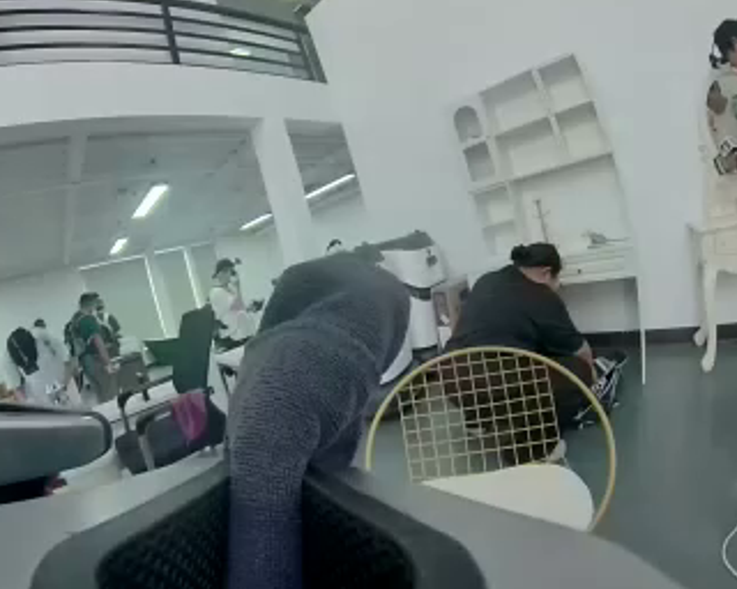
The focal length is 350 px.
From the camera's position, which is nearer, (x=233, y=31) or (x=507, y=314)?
(x=507, y=314)

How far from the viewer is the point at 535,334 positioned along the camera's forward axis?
1.51 meters

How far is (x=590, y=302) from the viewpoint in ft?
8.00

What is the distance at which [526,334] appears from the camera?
4.948 ft

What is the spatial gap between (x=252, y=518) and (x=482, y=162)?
2.80m

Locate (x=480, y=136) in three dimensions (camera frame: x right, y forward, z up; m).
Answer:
(0.824, 2.417, 1.094)

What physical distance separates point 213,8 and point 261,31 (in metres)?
0.60

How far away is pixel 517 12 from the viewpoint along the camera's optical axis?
6.764 ft

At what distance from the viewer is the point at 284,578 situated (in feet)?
0.26

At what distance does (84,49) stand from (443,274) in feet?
10.85

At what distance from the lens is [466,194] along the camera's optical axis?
2.68 m

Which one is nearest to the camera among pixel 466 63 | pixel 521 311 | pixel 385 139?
pixel 521 311

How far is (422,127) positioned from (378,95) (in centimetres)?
55.8

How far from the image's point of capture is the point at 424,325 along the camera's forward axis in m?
2.63

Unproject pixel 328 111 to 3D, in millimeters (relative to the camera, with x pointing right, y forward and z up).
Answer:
(-329, 3236, 1810)

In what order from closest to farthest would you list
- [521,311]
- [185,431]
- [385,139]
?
[185,431] → [521,311] → [385,139]

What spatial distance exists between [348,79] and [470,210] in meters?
1.73

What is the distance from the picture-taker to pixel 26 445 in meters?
0.10

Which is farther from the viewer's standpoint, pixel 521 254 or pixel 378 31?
pixel 378 31

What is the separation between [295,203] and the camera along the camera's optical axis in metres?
2.85

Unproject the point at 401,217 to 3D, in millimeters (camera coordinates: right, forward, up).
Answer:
(306, 3128, 677)

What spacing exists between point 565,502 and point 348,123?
3.36m

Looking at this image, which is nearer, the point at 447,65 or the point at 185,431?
the point at 185,431
